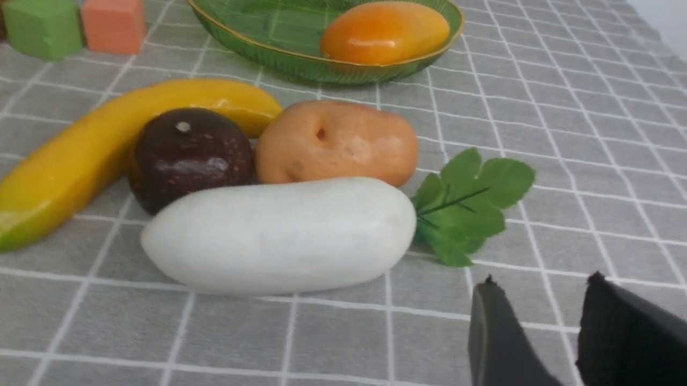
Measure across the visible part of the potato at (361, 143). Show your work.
Physical size: about 9.0 cm
Opposite edges: (258, 140), (418, 145)
Size in pixels = sqrt((418 - 258)^2 + (145 - 140)^2) = 160 px
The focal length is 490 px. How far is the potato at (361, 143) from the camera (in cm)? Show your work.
Distance = focal length * physical size / size in pixels = 490 * 9.0 / 160 = 27.6 cm
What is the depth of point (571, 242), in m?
0.315
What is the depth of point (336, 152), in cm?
25.2
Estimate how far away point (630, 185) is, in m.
0.372
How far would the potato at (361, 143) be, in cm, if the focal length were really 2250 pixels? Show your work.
Distance = focal length * physical size / size in pixels = 2250 * 9.0 / 160 = 126.6 cm
